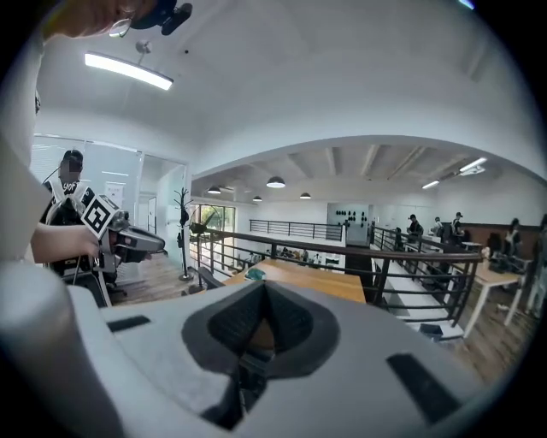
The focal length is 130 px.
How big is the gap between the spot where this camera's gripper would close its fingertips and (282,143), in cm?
174.5

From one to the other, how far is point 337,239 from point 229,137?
239.82 inches

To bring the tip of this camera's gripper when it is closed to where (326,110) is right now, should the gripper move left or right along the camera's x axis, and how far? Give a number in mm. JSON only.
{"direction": "right", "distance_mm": 727}

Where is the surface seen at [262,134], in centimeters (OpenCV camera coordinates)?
(-6.1, -120.4, 167.6)

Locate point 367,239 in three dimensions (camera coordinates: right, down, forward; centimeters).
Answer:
(476.7, 99.9, 514.7)

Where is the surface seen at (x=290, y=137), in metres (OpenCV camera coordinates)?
(0.292, -1.021, 1.463)

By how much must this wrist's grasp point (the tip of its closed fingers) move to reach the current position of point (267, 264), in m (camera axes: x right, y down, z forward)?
(0.016, 0.462, 1.263)

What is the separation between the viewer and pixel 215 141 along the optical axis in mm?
2241

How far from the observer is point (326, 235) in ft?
19.33

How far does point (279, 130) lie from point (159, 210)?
12.097ft

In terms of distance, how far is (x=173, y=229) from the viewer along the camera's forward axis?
2.71 meters

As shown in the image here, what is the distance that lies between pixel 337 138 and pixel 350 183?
4.95m

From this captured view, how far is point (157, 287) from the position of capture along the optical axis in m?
1.68

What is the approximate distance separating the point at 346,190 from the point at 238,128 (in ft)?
17.08

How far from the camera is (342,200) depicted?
208.26 inches

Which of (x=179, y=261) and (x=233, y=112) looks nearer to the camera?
(x=233, y=112)

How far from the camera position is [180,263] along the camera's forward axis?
258.4 centimetres

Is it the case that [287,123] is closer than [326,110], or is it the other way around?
[326,110]

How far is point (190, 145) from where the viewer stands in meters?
2.38

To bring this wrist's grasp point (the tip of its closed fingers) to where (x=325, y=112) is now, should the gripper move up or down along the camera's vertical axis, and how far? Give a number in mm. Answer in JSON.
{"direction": "up", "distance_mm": 1339}

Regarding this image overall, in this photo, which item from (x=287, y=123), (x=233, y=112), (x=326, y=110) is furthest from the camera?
(x=233, y=112)

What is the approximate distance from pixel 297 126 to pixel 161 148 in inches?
97.17

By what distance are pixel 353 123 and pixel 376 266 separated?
516.0 centimetres

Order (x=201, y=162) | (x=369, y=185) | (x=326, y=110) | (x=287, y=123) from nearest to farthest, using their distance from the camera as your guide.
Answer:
1. (x=326, y=110)
2. (x=287, y=123)
3. (x=201, y=162)
4. (x=369, y=185)

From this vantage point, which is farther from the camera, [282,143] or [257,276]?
[282,143]

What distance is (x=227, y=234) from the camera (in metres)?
2.13

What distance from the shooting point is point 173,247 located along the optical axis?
277.9 centimetres
